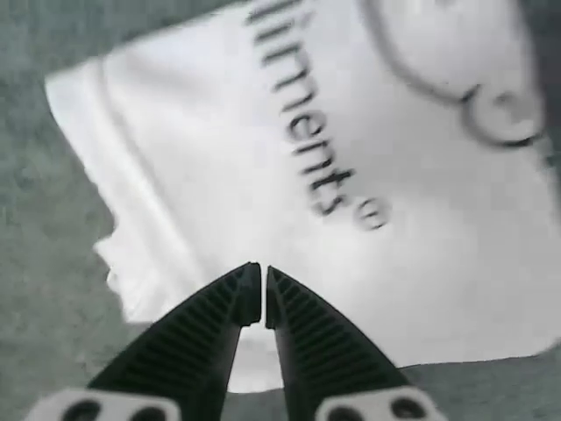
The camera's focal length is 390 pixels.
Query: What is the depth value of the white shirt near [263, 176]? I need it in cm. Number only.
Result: 16.2
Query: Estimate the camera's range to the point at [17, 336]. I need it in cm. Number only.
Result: 20.6
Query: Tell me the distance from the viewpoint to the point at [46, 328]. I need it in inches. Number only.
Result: 8.0
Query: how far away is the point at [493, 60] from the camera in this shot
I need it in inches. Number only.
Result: 5.6
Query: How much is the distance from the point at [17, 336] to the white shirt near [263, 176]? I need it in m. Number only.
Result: 0.159
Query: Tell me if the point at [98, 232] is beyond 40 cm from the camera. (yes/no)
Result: no
